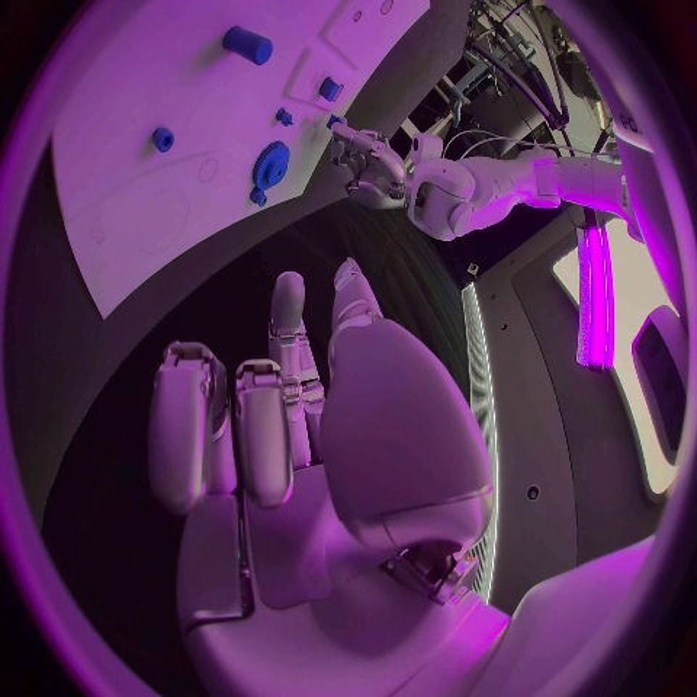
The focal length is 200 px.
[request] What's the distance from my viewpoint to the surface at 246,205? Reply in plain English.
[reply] The depth of the surface at 246,205 is 24.3 cm.
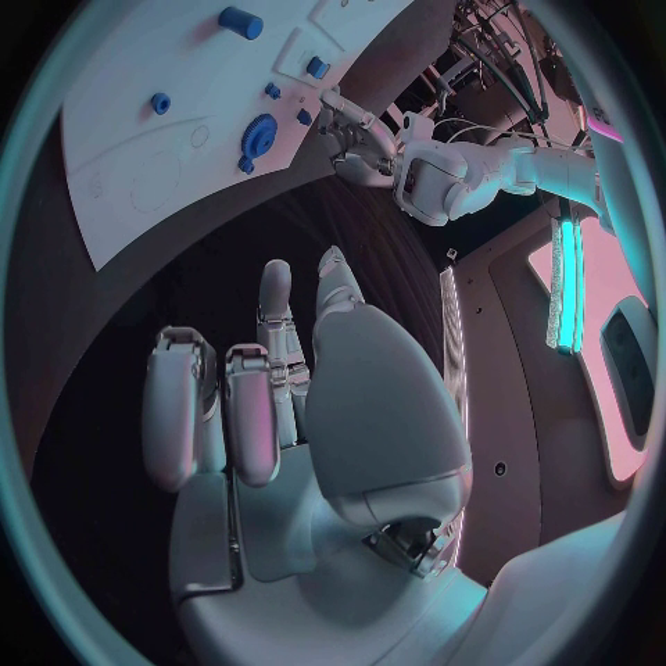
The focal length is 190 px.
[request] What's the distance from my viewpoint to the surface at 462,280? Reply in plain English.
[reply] The depth of the surface at 462,280 is 230.5 cm.
